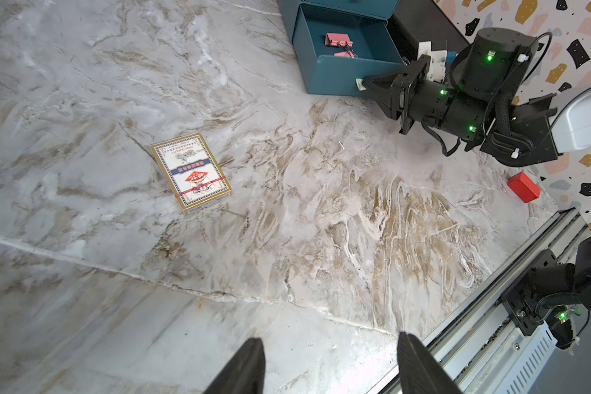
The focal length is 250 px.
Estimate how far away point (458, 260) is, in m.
0.425
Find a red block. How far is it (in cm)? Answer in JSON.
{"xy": [521, 184], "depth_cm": 54.2}
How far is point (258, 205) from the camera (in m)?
0.331
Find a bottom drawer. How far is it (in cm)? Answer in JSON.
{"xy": [330, 74], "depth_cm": 40.6}
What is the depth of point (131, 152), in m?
0.298
